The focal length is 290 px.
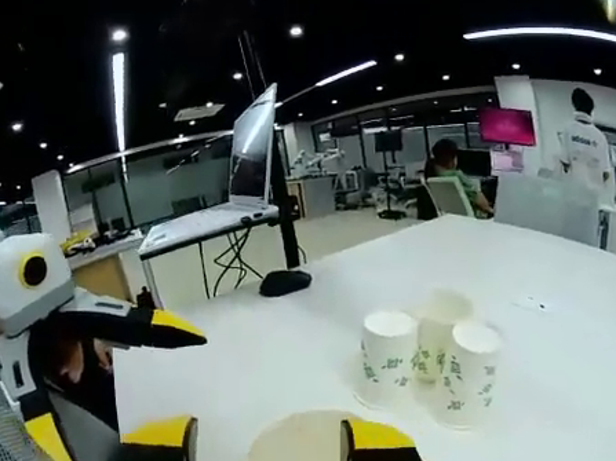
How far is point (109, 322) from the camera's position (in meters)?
0.187

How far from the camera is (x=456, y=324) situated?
233 millimetres

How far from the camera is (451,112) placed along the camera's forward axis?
472.4 cm

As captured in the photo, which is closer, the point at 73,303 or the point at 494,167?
the point at 73,303

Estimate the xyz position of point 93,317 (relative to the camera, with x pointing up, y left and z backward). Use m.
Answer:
(-0.065, 0.175, -0.182)

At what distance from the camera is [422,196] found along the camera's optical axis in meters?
4.326

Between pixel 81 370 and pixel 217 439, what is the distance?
0.150 m

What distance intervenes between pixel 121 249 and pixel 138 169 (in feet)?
14.586

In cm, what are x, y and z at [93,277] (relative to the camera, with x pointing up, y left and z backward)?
(-25.6, 141.2, -152.1)

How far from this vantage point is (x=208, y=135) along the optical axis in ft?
18.181

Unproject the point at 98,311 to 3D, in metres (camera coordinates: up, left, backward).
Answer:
(-0.061, 0.171, -0.186)

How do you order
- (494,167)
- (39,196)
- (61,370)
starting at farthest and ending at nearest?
(39,196), (494,167), (61,370)

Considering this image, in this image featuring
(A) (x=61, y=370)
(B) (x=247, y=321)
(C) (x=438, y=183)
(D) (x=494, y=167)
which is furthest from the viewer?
(D) (x=494, y=167)

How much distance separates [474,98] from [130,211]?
23.267ft

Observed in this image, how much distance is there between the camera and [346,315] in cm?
43.5

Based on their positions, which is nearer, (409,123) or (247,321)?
(247,321)

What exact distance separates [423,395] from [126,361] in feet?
1.380

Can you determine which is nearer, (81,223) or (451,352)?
(451,352)

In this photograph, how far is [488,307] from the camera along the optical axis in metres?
0.398

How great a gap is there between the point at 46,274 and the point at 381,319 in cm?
29.1

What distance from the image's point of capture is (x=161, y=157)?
17.339ft

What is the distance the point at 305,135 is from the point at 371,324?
6.024 metres

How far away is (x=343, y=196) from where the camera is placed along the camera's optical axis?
5476 millimetres
